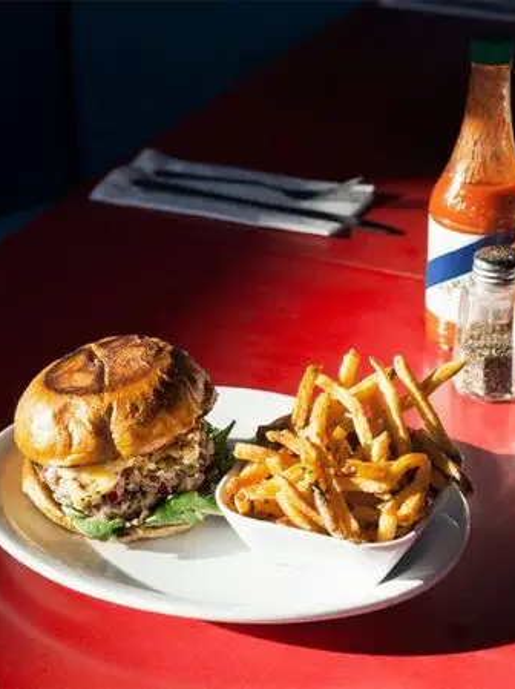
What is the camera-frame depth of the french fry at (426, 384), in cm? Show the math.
Edges: (350, 389), (457, 374)
Real size across the line of sight ≈ 8.8 cm
Size in pixels = sqrt((457 - 350)^2 + (389 - 374)^2) = 108 px
Focal length ≈ 1490 px
Depth = focal length * real size / size in pixels = 1490 * 8.8 / 108 = 121.4 cm
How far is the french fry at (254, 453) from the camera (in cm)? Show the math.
Edges: (233, 449), (275, 454)
Real size across the line of sight ≈ 3.3 cm
Size in pixels = sqrt((275 - 233)^2 + (454 - 449)^2) = 42 px
Depth = focal length * real size / size in pixels = 1490 * 3.3 / 42 = 117.1 cm
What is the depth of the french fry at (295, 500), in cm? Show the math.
Edges: (274, 475), (324, 531)
Real size across the line of sight ≈ 5.5 cm
Size in pixels = sqrt((324 - 274)^2 + (531 - 475)^2) = 75 px
Depth = focal length * real size / size in pixels = 1490 * 5.5 / 75 = 109.3 cm
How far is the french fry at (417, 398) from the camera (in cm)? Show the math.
Edges: (396, 356), (440, 441)
Real size across the line of sight ≈ 7.7 cm
Size in pixels = sqrt((440 - 396)^2 + (441 - 356)^2) = 96 px
Depth = focal length * real size / size in pixels = 1490 * 7.7 / 96 = 119.5 cm
